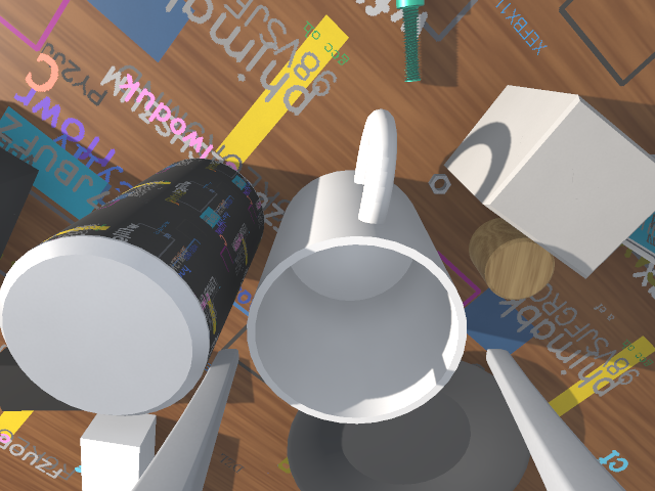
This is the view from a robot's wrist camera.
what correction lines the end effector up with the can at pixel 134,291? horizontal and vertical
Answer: 68 millimeters left / 31 millimeters up
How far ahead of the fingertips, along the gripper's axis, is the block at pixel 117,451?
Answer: 79 millimeters
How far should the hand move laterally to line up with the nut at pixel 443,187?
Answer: 49 millimeters right
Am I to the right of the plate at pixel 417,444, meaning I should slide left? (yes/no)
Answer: no
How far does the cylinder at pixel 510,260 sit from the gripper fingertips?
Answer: 106 millimeters
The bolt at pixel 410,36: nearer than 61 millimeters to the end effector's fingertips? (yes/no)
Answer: no
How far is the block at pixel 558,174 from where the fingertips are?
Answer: 96 millimeters
